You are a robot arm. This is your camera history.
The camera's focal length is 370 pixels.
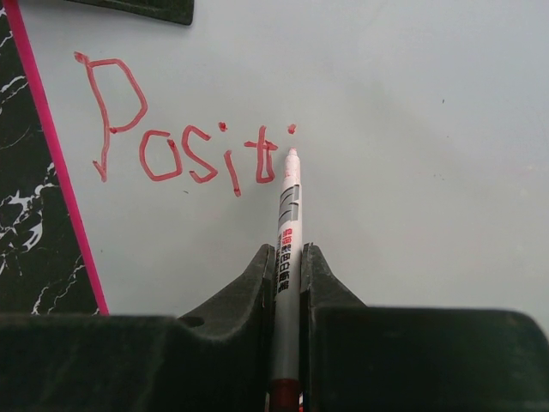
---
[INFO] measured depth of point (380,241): 241 millimeters
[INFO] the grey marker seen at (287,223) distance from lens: 144 millimeters
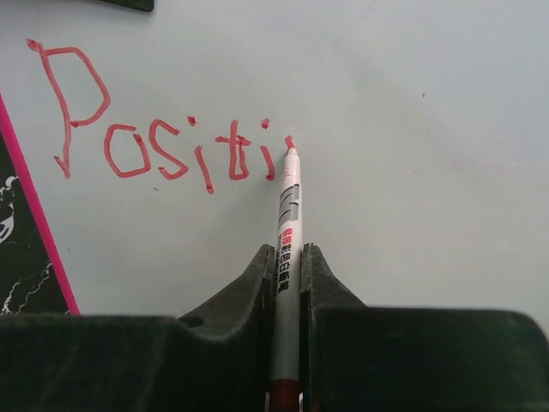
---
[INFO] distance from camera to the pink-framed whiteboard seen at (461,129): 190 millimeters
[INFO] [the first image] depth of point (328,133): 200 millimeters
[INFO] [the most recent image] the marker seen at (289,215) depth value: 142 millimeters
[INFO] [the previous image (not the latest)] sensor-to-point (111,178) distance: 218 millimeters
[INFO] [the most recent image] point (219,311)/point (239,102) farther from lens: point (239,102)
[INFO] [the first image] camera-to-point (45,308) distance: 351 millimeters
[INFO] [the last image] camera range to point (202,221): 226 millimeters
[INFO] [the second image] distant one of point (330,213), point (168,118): point (330,213)
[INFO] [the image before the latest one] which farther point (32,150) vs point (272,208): point (32,150)
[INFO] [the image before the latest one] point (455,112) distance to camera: 192 millimeters
